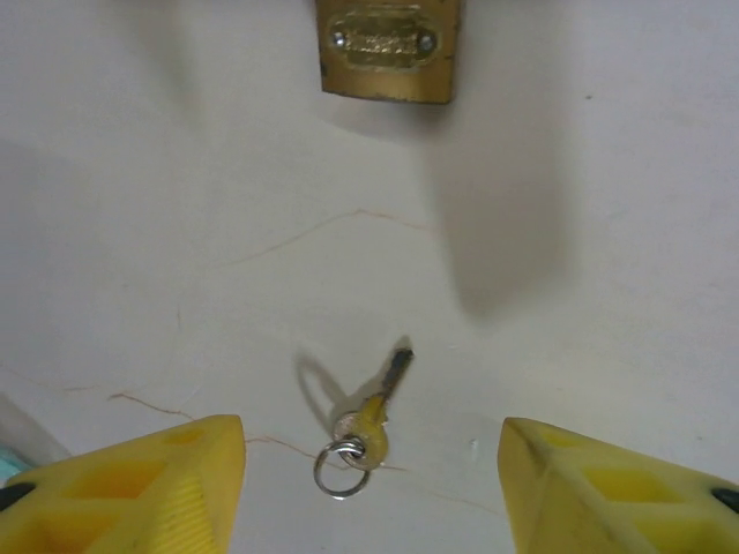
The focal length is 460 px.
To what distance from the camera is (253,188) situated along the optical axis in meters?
0.120

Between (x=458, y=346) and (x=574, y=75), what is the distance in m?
0.064

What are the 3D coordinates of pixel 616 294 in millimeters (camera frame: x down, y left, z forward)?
(4, -53, 95)

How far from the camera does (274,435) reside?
0.414 ft

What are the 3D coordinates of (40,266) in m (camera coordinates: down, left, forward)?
(-0.004, 0.107, 0.147)

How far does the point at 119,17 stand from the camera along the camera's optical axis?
0.416ft

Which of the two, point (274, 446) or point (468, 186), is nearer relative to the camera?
point (468, 186)

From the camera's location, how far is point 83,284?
0.467 ft

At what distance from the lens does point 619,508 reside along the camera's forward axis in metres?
0.060

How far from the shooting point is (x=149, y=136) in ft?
0.420

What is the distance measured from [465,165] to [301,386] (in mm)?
70

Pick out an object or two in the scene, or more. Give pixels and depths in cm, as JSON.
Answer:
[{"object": "desk", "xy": [577, 173], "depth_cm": 9.5}, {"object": "key", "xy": [379, 406], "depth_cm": 11.2}]

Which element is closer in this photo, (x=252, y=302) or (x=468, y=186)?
(x=468, y=186)

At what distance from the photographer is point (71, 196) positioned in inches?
5.51

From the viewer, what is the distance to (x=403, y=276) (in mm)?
110

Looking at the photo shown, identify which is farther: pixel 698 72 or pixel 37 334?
pixel 37 334

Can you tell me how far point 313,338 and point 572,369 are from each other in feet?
0.205

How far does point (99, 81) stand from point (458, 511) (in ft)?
0.508
